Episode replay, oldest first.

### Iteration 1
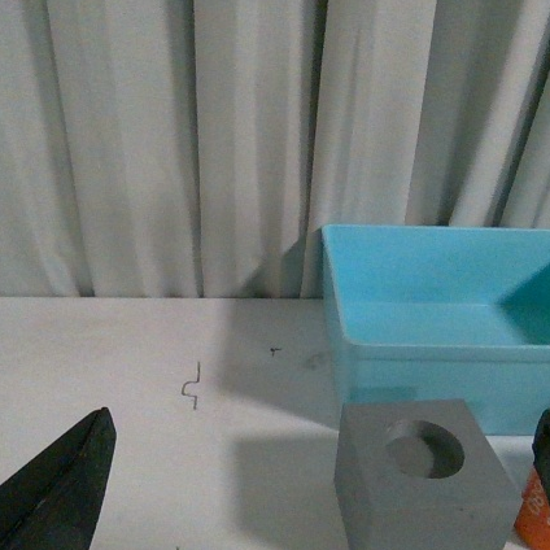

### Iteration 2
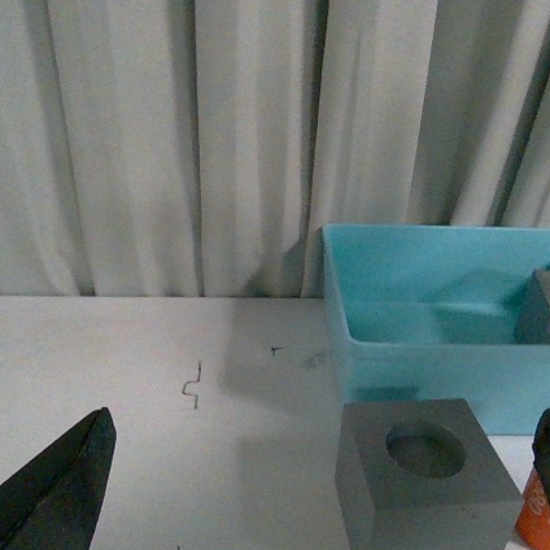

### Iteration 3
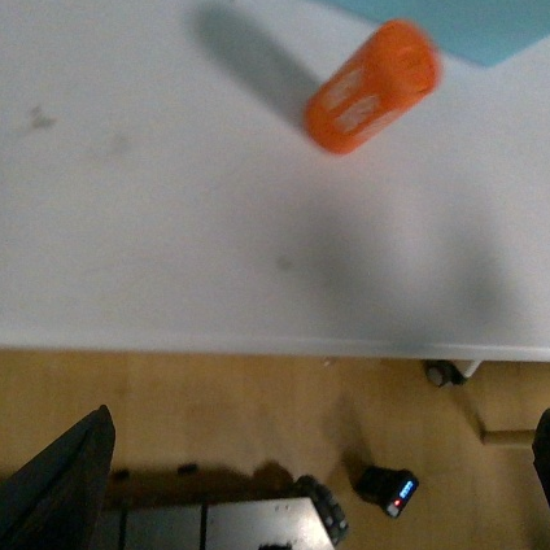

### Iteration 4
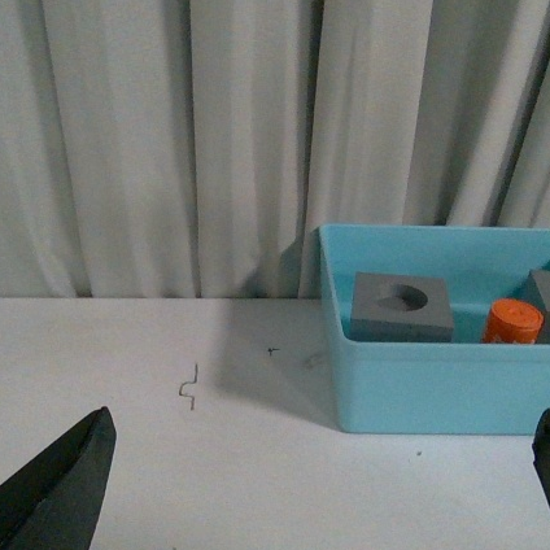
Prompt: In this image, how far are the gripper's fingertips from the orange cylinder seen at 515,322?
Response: 40.1 cm from the fingertips.

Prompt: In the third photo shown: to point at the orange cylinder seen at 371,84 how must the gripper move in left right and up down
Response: Approximately 4.8 cm right and 3.4 cm up.

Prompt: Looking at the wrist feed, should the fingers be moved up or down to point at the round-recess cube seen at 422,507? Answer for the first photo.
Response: I'd say down.

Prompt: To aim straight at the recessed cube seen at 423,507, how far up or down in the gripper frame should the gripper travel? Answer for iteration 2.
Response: You need 17.4 cm down.

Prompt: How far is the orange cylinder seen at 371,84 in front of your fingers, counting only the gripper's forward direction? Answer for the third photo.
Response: That'd be 22.1 cm.

